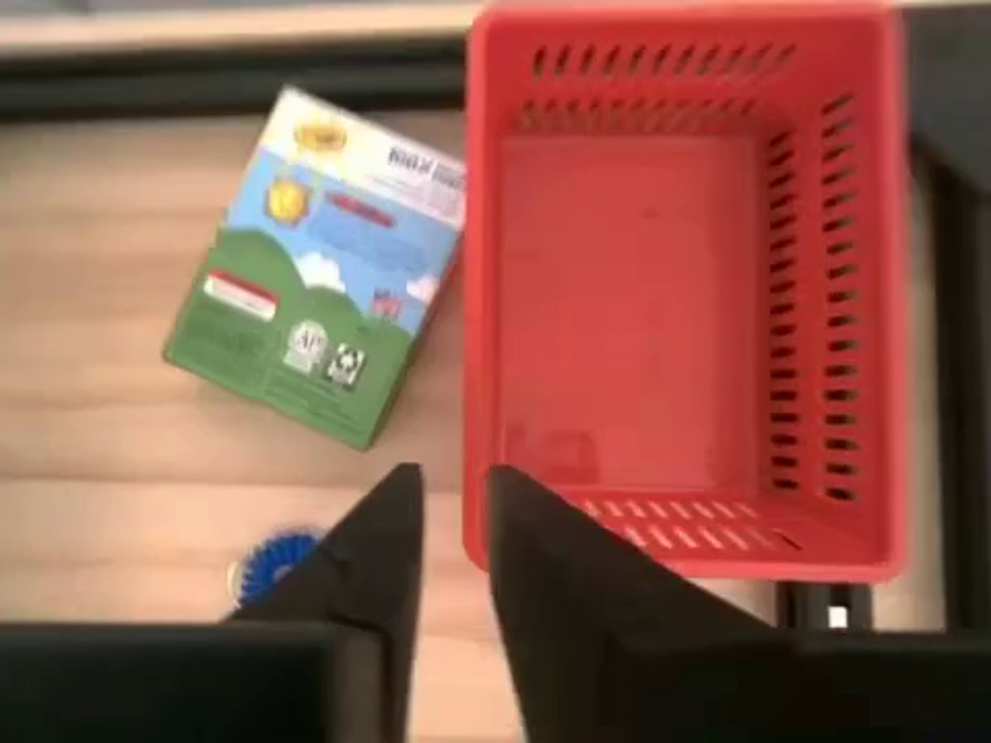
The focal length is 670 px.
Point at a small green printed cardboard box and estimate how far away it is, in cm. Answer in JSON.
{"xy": [304, 316], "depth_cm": 20.9}
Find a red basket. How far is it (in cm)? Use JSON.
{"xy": [688, 133], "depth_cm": 21.4}
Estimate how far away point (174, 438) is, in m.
0.238
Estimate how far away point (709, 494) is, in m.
0.210
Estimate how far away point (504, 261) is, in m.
0.218
